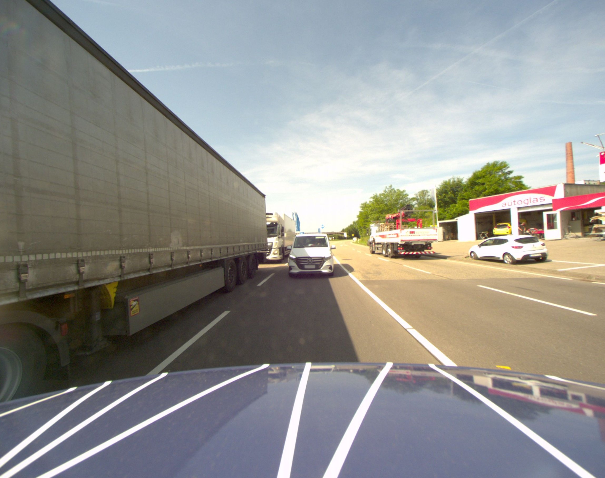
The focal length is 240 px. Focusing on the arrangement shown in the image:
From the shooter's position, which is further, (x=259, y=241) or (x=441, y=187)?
(x=441, y=187)

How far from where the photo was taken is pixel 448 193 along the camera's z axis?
40.6 meters

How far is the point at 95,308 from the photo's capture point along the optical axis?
10.5 feet

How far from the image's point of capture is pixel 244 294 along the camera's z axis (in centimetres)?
770

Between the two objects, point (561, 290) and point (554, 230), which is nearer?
point (561, 290)

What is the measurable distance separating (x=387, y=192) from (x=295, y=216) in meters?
27.0

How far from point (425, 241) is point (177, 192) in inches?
551

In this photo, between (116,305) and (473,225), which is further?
(473,225)

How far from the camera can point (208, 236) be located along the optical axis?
5.88 metres

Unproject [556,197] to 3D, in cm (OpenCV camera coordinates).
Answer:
(2237, -360, 2063)

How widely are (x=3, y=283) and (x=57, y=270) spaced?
1.18 ft

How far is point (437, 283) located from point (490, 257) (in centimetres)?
717

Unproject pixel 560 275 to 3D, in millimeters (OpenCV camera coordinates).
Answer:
(9614, 1357, 8685)

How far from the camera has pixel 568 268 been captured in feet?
33.1

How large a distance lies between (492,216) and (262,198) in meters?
32.8

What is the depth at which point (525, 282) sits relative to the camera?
26.9 ft

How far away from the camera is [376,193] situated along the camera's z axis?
5240 cm

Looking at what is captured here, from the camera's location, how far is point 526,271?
391 inches

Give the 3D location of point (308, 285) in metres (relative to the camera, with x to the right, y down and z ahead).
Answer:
(0.21, 1.70, 8.76)

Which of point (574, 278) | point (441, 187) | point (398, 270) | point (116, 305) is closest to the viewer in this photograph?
point (116, 305)

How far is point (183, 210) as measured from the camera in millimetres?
4820

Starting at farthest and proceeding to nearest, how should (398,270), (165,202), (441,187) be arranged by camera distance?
(441,187) → (398,270) → (165,202)

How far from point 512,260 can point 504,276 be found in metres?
3.28
